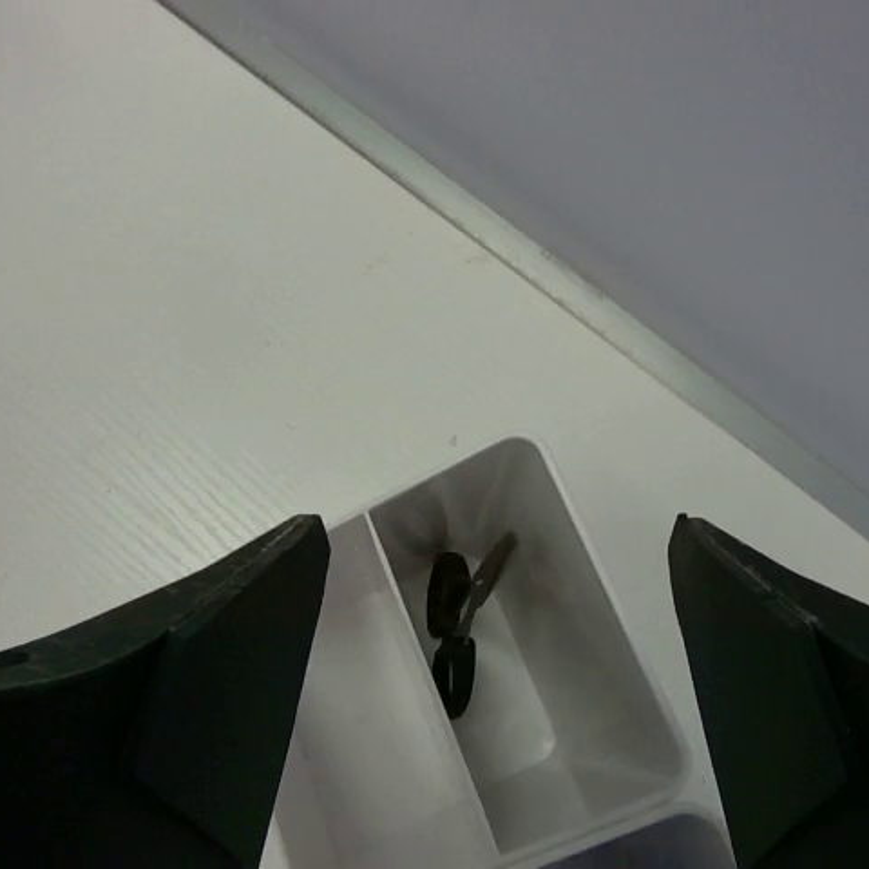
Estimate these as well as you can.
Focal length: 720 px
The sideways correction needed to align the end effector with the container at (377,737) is 0.043 metres to the left.
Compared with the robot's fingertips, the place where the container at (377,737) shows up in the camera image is lower.
